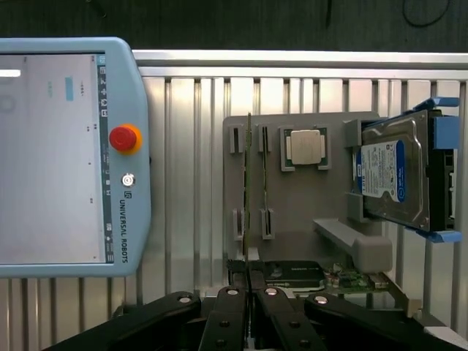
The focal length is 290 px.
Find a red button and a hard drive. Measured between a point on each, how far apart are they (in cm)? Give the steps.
Red button: pixel (122, 138), depth ≈ 33.0 cm
Hard drive: pixel (404, 173), depth ≈ 26.6 cm
Gap in the image plane ≈ 28.9 cm
Depth gap = 33.0 - 26.6 = 6.4 cm
Distance = √(gap in the image plane² + depth gap²) = √(28.9² + 6.4²) = 29.6 cm
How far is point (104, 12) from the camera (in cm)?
122.5
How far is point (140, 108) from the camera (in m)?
0.347
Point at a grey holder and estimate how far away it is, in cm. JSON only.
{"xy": [371, 252], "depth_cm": 24.7}
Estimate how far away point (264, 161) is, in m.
0.372
